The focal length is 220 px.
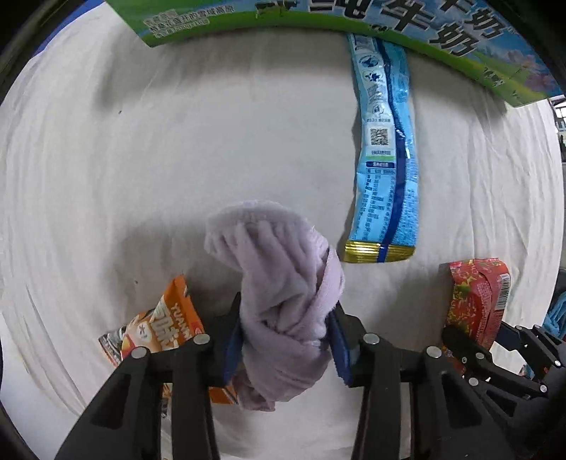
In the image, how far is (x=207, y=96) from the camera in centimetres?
11.1

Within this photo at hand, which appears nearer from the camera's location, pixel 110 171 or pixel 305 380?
pixel 305 380

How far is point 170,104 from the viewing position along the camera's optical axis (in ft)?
0.361

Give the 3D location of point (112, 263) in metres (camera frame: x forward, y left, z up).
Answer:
(0.122, 0.128, -0.018)

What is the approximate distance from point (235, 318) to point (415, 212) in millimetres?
119

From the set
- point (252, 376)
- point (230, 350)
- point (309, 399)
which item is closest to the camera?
point (230, 350)

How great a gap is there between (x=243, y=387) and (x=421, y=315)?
134 mm

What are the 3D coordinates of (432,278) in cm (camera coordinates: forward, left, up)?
(13.1, -10.8, -2.9)

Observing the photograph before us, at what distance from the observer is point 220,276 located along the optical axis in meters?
0.125

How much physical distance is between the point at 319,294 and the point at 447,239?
117 millimetres

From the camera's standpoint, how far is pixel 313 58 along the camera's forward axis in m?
0.110

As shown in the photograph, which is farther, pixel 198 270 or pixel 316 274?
pixel 198 270

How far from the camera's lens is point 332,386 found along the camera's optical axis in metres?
0.138

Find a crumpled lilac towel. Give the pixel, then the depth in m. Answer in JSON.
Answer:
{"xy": [279, 283], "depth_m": 0.084}

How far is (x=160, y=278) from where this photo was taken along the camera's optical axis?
0.124m

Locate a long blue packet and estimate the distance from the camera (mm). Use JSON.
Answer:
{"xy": [385, 159], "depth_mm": 115}

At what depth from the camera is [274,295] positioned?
83 mm

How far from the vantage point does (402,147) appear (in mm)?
113

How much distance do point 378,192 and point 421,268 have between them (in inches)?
2.52

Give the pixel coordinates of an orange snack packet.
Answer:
[166, 329]
